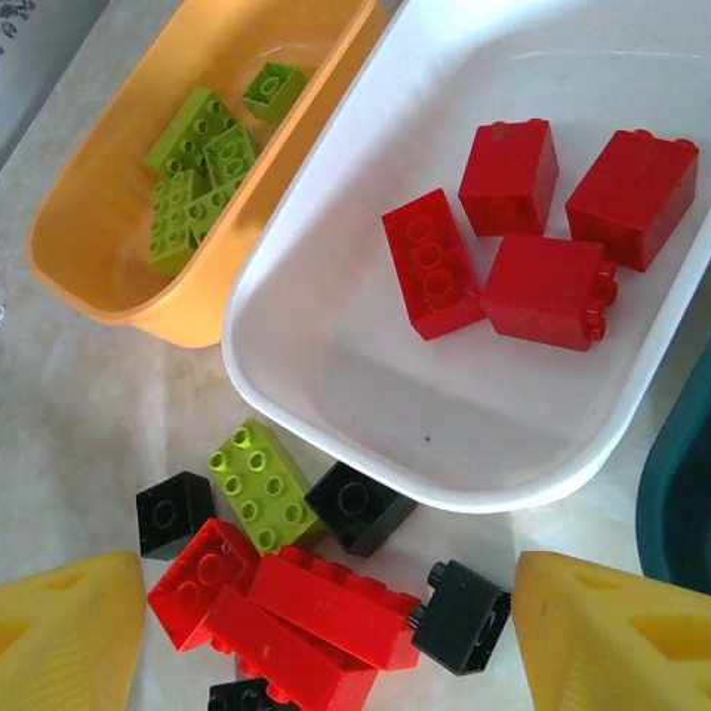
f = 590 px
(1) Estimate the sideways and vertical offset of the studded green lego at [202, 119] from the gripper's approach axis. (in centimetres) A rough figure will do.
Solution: left 8cm; up 5cm
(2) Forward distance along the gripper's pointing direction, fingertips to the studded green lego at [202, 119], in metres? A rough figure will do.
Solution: 0.34m
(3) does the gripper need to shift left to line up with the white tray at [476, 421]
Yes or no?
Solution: no
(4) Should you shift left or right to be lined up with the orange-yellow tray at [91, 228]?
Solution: left
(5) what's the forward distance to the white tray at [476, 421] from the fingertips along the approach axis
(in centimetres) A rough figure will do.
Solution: 14cm
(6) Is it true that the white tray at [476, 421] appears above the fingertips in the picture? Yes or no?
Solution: yes
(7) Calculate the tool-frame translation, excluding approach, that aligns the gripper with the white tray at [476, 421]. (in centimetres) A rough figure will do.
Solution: right 6cm; down 6cm
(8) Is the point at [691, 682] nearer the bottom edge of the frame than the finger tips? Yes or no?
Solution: yes
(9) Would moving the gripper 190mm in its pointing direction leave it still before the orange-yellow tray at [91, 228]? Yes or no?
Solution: yes
